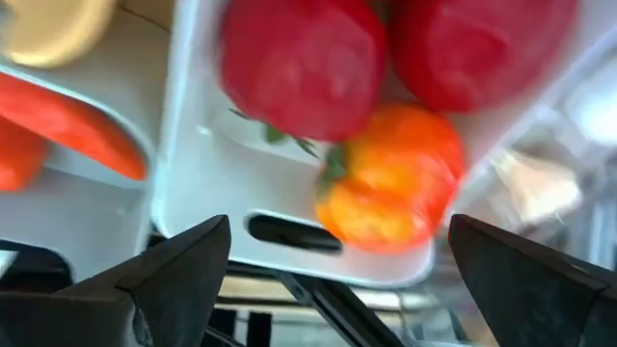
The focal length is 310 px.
The axial distance from the jaws to the orange pepper is 0.03 metres.
From the hand's current position, the orange pepper is to the right.
